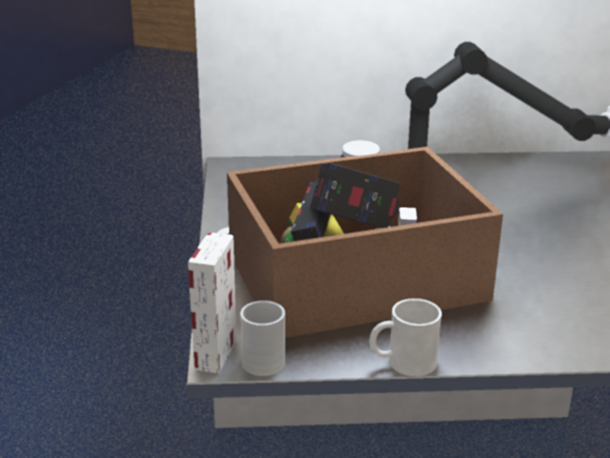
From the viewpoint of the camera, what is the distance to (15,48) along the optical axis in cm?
458.9

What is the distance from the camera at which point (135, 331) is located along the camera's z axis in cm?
297.4

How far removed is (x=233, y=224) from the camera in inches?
67.67

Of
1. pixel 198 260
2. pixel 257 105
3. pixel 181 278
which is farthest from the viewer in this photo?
pixel 181 278

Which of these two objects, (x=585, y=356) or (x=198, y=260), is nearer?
(x=198, y=260)

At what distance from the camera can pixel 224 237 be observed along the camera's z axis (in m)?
1.438

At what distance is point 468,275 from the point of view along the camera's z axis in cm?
160.3

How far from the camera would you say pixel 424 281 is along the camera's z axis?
1579 mm

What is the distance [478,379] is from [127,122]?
3.380 metres

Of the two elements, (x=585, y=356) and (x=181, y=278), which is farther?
(x=181, y=278)

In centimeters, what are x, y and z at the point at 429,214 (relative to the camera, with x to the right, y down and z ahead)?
(24.2, -2.9, 182.5)

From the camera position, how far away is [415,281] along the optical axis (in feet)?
5.159

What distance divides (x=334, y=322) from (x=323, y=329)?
0.071 feet

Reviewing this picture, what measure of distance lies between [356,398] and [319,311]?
1.065m

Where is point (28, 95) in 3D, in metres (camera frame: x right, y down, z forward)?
(-1.400, -0.672, 4.749)

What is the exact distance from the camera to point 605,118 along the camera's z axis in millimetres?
2072

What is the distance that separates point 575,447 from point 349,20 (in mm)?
1293
